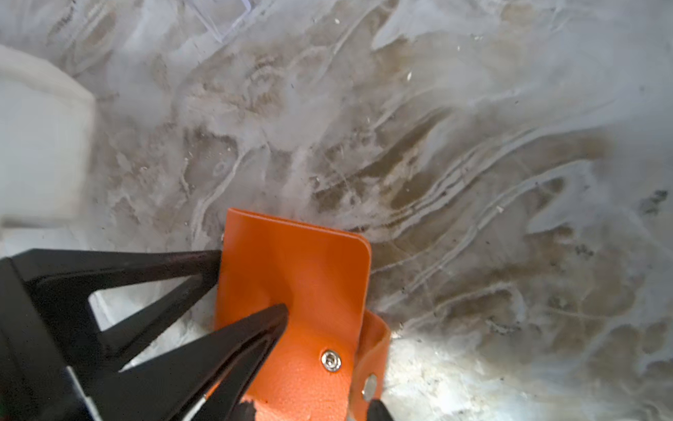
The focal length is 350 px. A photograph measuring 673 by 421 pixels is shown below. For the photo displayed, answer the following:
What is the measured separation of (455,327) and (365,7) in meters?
0.133

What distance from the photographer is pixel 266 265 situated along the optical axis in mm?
153

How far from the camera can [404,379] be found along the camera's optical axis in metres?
0.152

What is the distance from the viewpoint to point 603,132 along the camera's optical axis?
5.19 inches

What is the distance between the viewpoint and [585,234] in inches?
5.27

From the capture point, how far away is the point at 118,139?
7.56 inches

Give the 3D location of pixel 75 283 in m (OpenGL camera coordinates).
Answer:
(-0.093, -0.024, -0.116)

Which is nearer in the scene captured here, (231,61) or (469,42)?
(469,42)

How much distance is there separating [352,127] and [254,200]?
0.058 metres

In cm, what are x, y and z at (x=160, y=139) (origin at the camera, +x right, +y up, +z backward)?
(-9.7, 3.6, -18.4)

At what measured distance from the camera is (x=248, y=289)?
15.6 cm

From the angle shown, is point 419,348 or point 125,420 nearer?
point 125,420

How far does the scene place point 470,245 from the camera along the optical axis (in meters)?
0.144

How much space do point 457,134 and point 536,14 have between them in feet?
0.155

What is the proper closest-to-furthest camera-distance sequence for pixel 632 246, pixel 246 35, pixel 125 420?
pixel 125 420, pixel 632 246, pixel 246 35

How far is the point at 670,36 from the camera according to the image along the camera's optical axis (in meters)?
0.127

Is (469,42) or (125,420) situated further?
(469,42)

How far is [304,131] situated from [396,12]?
60 millimetres

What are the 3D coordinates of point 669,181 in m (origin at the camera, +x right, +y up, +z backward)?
(0.113, 0.009, -0.127)

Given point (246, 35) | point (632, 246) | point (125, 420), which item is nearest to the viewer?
point (125, 420)

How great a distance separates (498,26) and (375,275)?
104mm

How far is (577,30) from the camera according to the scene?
133 millimetres
